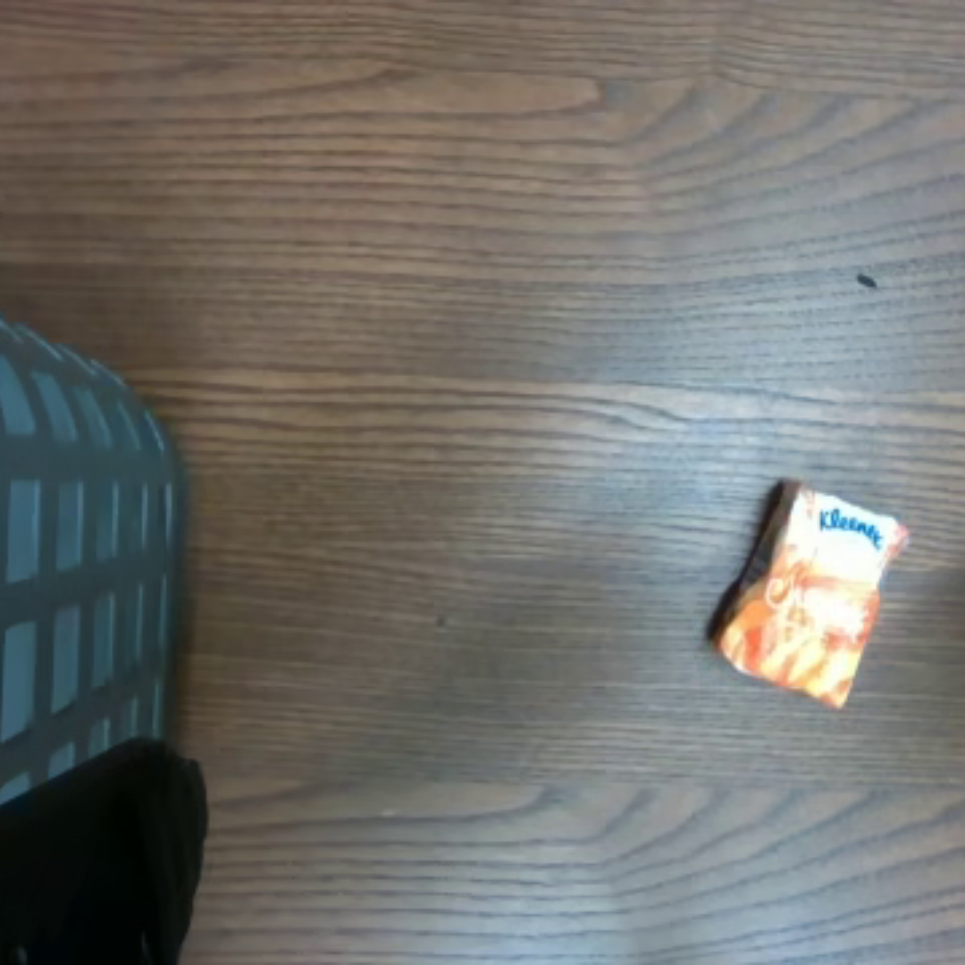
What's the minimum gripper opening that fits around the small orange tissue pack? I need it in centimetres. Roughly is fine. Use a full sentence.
Width-wise, the small orange tissue pack comes in at 5 centimetres.
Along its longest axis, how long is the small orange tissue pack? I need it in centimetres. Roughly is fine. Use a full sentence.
The real-world length of the small orange tissue pack comes to approximately 7 centimetres.
